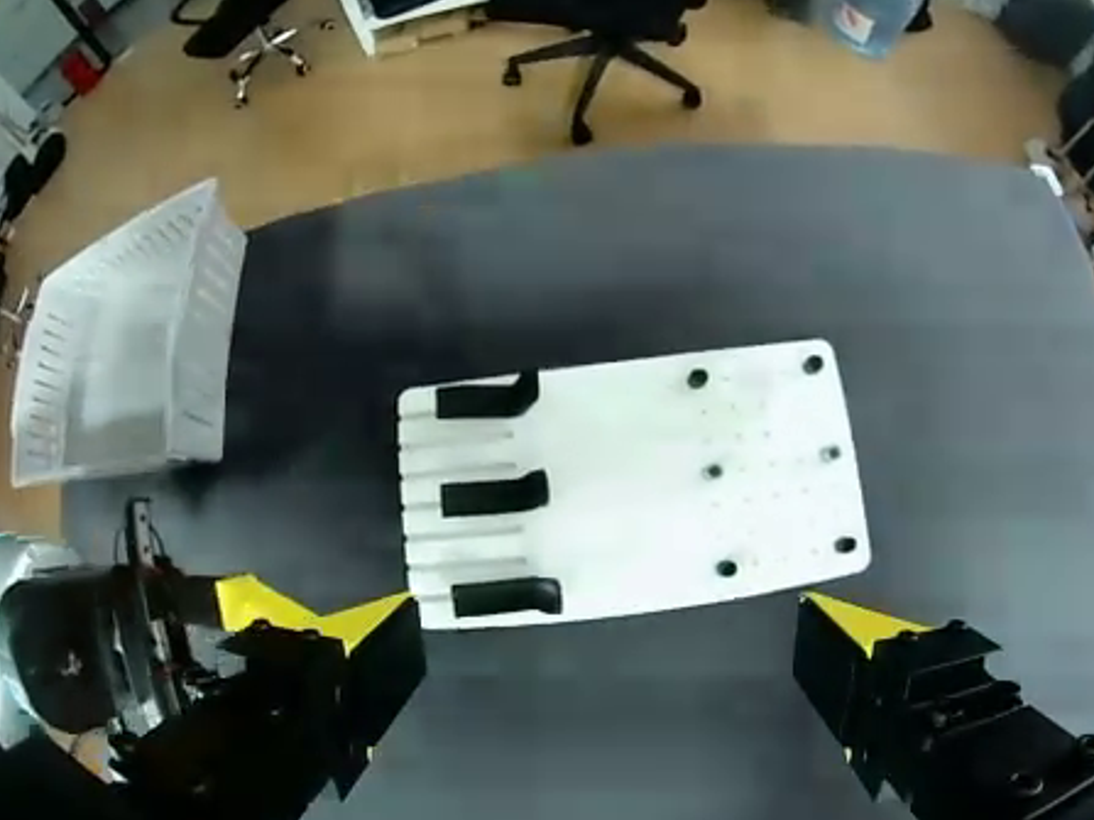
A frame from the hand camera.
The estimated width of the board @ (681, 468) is 15.9 cm.
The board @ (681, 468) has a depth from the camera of 31.9 cm.
